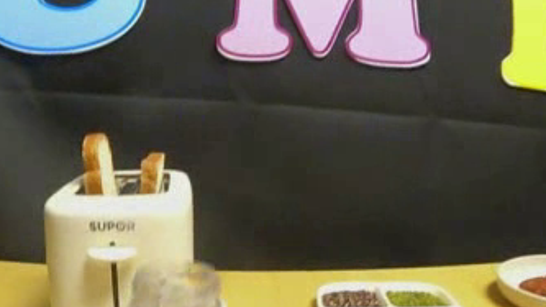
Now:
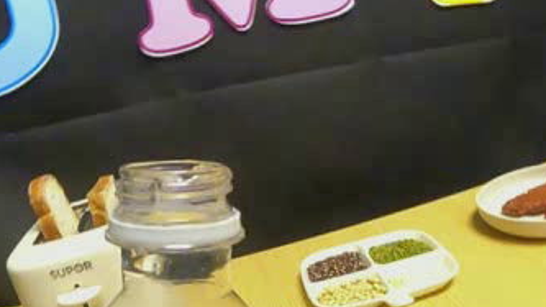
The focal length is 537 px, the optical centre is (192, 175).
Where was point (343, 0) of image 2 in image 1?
[420, 54]
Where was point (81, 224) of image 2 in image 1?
[124, 189]
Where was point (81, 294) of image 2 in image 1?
[114, 253]
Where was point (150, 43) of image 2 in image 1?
[227, 43]
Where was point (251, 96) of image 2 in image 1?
[307, 121]
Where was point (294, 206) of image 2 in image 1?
[320, 236]
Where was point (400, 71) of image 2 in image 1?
[454, 132]
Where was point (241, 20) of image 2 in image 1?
[320, 46]
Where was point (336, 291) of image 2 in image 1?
out of view
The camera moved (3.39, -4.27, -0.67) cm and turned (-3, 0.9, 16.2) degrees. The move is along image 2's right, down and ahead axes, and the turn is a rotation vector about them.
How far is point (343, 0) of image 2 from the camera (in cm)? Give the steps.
Same point in image 1: (420, 54)
Lens distortion: too large to triangulate
Depth by eye ≈ 77.3 cm
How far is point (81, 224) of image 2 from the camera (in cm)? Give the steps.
Same point in image 1: (124, 189)
Lens distortion: too large to triangulate
Depth by eye ≈ 51.0 cm
